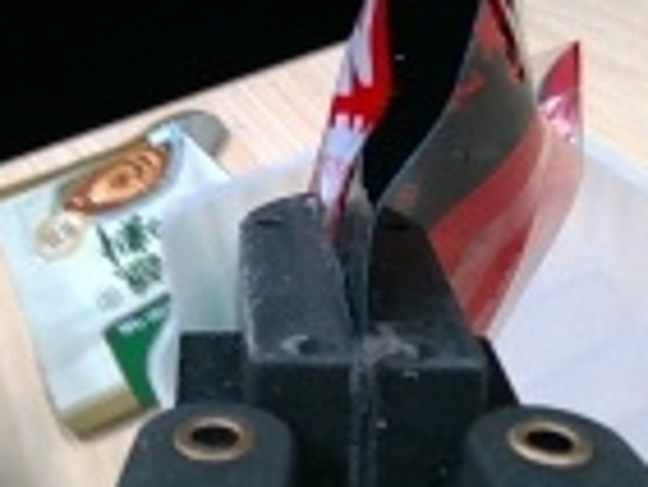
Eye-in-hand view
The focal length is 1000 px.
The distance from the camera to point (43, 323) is 41.0 cm.
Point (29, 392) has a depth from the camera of 38.3 cm.
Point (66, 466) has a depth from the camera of 35.2 cm.
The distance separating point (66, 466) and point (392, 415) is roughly 29.9 cm.
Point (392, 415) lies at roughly 7.7 cm from the camera.
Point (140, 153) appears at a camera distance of 47.6 cm.
